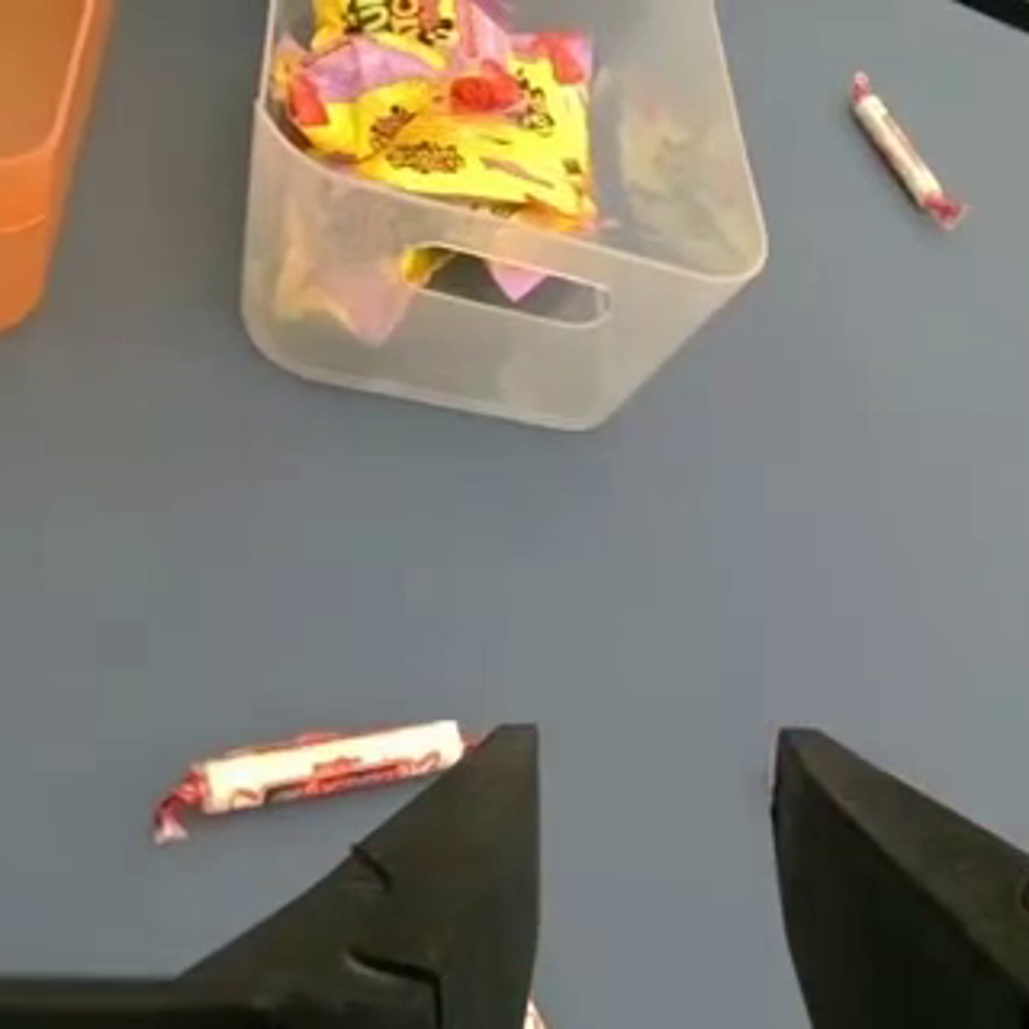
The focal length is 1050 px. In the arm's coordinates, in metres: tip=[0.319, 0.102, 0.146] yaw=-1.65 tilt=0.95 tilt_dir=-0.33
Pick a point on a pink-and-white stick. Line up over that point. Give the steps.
Pink-and-white stick: pixel (323, 773)
Spot straight below the gripper: (385, 1004)
Error right in the image: about -0.022 m
Error up in the image: about 0.049 m
Image right, in the arm's axes = (cos(yaw), sin(yaw)) = (cos(-1.65), sin(-1.65)) = (-0.079, -0.997)
Image up, in the arm's axes = (-sin(yaw), cos(yaw)) = (0.997, -0.079)
Move = error right * image right + error up * image up = -0.022 * (-0.079, -0.997) + 0.049 * (0.997, -0.079) = (0.051, 0.018) m
Goal = tip + move = (0.319, 0.102) + (0.051, 0.018) = (0.370, 0.120) m
Distance to move = sqrt(0.051^2 + 0.018^2) = 0.054 m
Lined up to begin with (within 0.02 m)? 0.054 >= 0.02, so no
